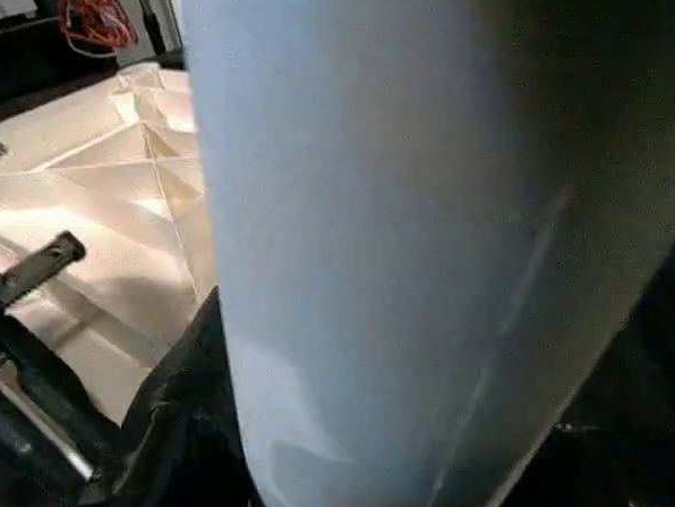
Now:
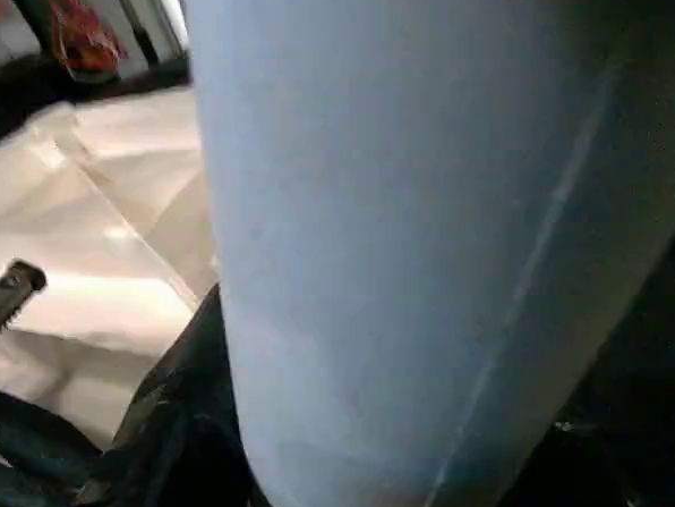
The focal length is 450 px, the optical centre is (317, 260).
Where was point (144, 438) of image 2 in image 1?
on the gripper
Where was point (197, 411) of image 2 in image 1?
on the gripper
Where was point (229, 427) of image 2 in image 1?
on the gripper
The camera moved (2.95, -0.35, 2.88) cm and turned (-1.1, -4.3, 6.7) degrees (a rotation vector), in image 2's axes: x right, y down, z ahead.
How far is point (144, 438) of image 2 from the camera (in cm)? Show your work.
Same point in image 1: it moves with the camera, so can't triangulate
Depth by eye ≈ 6.5 cm
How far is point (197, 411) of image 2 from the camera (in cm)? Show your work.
Same point in image 1: it moves with the camera, so can't triangulate
Depth by eye ≈ 7.1 cm
